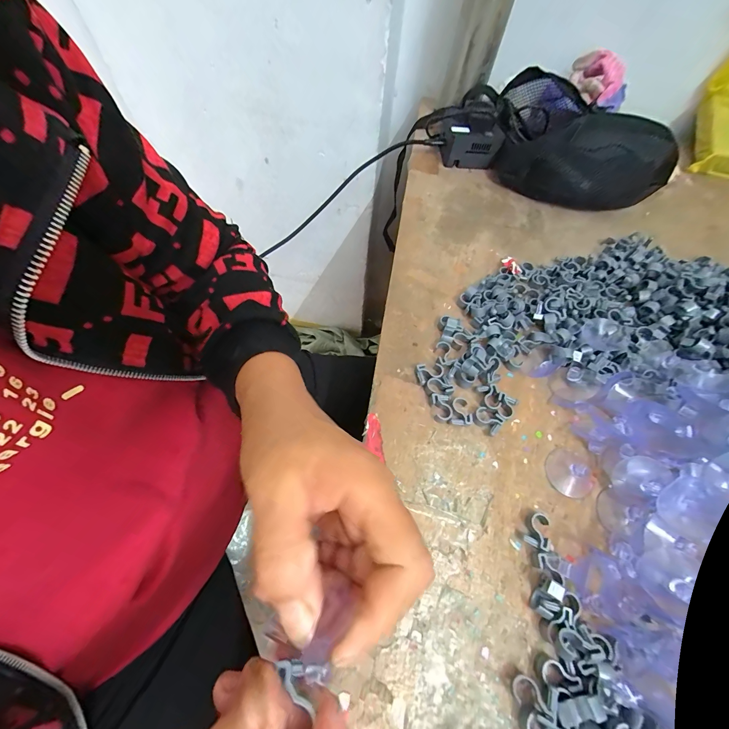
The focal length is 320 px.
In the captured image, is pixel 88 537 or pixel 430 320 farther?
pixel 430 320

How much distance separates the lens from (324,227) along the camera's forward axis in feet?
2.37

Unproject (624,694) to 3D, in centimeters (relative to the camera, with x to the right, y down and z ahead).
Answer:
(15.4, 19.6, 19.1)

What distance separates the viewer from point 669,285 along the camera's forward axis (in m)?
0.35

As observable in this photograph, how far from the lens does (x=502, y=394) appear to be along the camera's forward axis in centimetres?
29.7

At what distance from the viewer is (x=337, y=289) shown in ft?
3.08

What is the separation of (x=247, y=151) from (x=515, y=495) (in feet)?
2.23

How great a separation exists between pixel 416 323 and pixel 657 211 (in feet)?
1.40

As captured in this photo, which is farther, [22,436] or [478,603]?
[478,603]

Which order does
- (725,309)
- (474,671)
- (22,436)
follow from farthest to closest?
1. (725,309)
2. (474,671)
3. (22,436)

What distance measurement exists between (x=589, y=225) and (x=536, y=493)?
1.255 feet

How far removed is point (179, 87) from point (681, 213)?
2.593 feet

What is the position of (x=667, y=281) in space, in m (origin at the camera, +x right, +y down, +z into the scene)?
(0.335, -0.092, 0.356)

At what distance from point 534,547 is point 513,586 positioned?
0.03 metres

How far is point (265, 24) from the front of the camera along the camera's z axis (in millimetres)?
444

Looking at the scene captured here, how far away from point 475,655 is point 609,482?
0.574 ft

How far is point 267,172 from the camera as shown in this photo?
62.2 cm

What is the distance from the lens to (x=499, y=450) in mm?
282

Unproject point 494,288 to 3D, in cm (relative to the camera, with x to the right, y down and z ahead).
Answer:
(14.4, -8.3, 35.4)

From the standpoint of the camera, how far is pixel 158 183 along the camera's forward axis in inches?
8.09

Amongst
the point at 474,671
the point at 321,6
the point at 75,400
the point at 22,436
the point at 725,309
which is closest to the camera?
the point at 22,436

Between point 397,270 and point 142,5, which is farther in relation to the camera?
point 142,5

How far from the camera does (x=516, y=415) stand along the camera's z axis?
0.30 m
